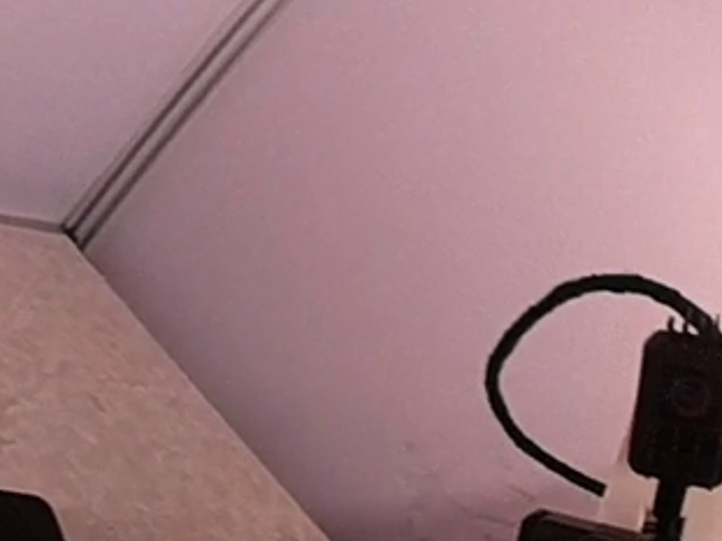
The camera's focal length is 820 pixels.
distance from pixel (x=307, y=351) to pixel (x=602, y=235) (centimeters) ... 32.3
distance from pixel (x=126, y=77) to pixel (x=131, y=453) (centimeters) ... 40.9
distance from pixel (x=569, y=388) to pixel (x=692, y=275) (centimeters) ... 16.2
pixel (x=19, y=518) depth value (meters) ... 0.428
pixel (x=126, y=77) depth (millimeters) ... 814
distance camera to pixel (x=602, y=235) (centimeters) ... 77.4
